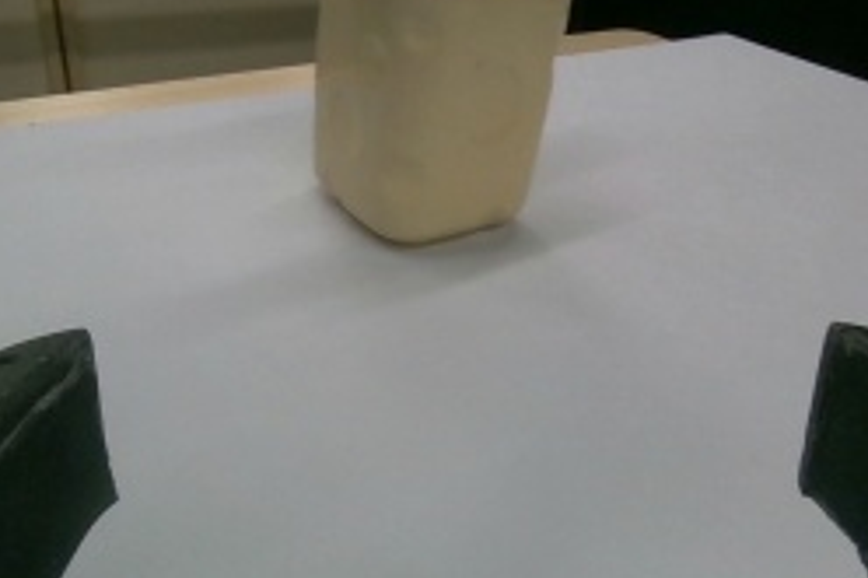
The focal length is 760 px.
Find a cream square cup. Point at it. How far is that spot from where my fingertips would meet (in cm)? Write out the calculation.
Where the fingertips would meet: at (443, 358), depth: about 11.4 cm
Cream square cup: at (435, 50), depth: about 27.1 cm
Forward = object depth - fingertip depth = 27.1 - 11.4 = 15.7 cm
Right of the fingertips: about 1.1 cm
Down from the fingertips: about -10.0 cm
Straight-line distance = sqrt(forward^2 + right^2 + down^2) = sqrt(15.7^2 + 1.1^2 + (-10.0)^2) = 18.6 cm
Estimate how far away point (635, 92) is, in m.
0.528
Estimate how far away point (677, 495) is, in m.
0.224
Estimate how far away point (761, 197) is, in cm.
40.1
